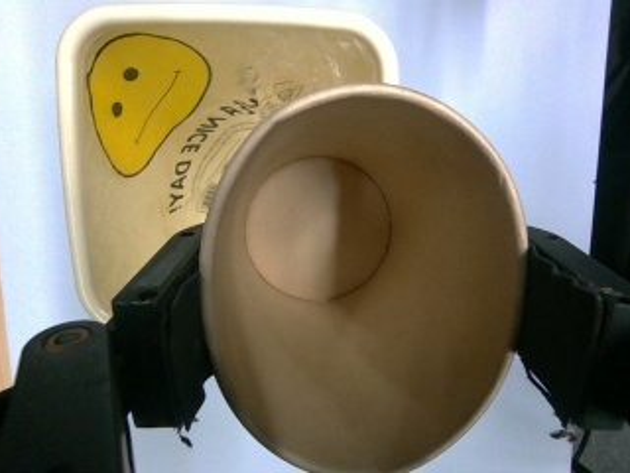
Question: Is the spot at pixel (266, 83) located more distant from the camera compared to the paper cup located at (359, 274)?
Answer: Yes

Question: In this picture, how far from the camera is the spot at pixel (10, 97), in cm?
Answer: 34.4 cm

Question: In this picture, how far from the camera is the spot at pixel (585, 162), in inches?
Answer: 13.7 in

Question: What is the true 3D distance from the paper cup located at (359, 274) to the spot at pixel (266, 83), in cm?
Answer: 14.9 cm

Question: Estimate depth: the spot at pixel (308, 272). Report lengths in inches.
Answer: 6.2 in

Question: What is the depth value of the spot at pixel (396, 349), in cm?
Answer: 11.1 cm

